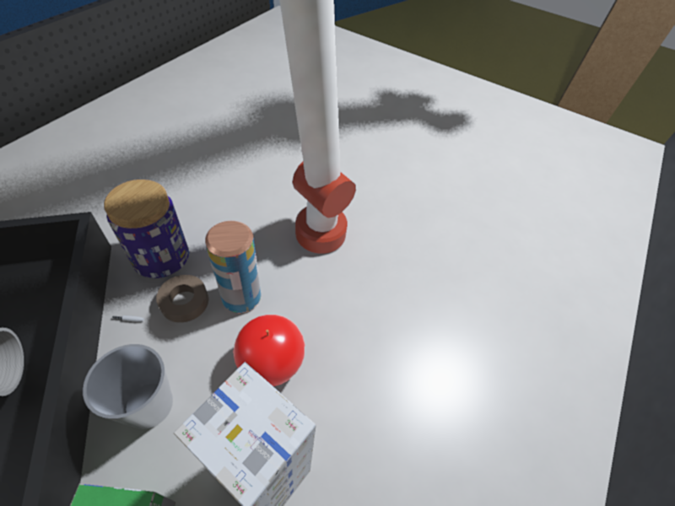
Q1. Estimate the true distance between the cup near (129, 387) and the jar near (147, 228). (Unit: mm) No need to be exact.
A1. about 185 millimeters

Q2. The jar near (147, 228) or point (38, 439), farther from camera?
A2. the jar near (147, 228)

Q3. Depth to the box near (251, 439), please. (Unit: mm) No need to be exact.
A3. about 281 millimeters

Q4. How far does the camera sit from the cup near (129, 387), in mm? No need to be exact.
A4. about 459 millimeters

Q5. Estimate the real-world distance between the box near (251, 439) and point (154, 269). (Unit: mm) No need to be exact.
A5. about 341 millimeters

